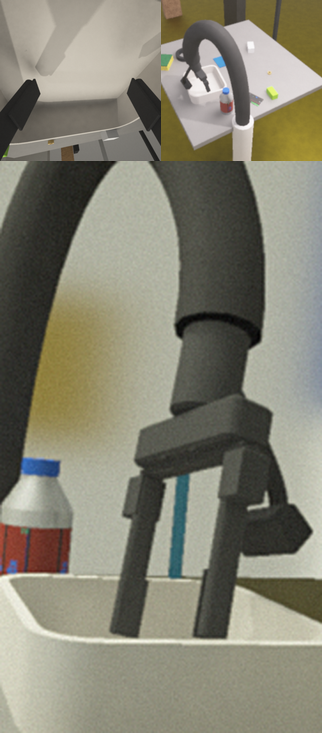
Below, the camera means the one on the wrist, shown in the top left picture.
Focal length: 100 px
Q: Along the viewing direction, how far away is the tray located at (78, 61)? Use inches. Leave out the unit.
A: 4
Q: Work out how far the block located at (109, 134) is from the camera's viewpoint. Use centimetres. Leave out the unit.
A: 39
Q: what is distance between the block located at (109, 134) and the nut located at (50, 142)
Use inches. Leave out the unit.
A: 9
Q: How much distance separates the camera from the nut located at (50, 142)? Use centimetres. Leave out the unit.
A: 34
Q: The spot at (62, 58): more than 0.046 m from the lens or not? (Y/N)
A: Y.
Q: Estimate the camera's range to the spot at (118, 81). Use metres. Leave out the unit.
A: 0.15
